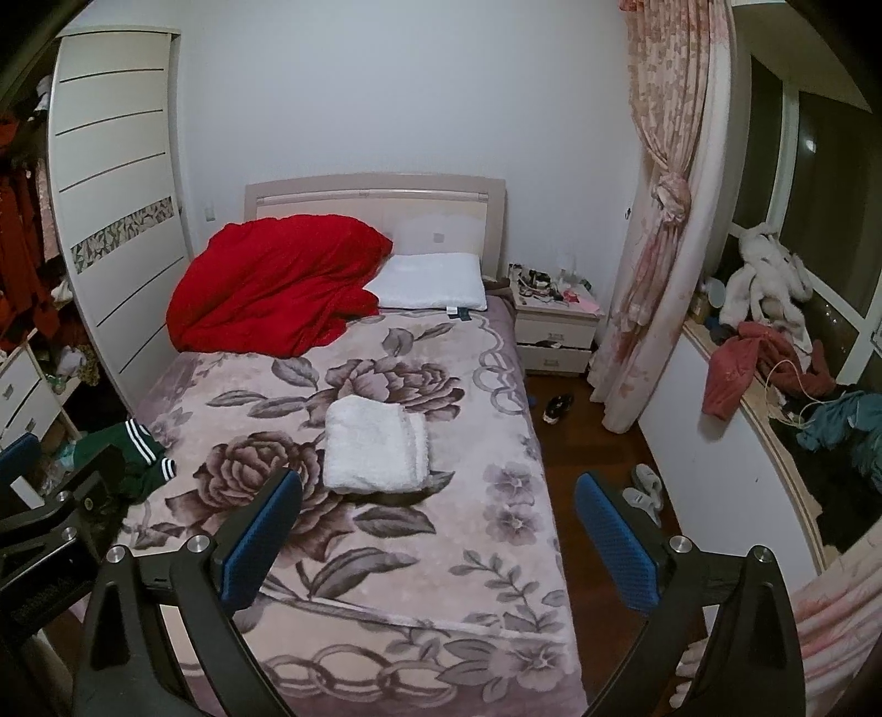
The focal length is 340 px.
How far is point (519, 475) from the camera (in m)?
0.838
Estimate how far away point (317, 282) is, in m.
1.257
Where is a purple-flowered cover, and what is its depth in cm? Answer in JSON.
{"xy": [430, 601], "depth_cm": 57.0}
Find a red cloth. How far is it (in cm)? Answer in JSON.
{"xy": [274, 287], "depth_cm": 119.2}
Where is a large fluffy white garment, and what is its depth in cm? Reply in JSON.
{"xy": [378, 444], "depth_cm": 77.3}
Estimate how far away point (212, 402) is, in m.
0.949
